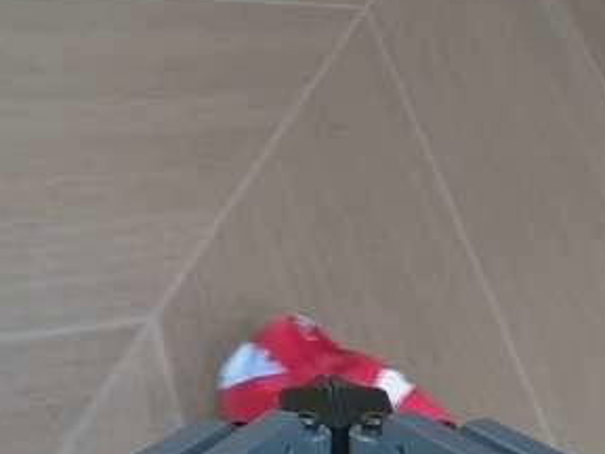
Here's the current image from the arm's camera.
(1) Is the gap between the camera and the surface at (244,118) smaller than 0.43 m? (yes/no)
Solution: yes
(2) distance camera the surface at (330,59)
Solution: 0.370 m
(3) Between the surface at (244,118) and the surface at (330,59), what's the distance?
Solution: 0.061 m
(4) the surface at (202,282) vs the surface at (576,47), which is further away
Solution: the surface at (576,47)
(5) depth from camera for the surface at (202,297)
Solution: 0.286 m
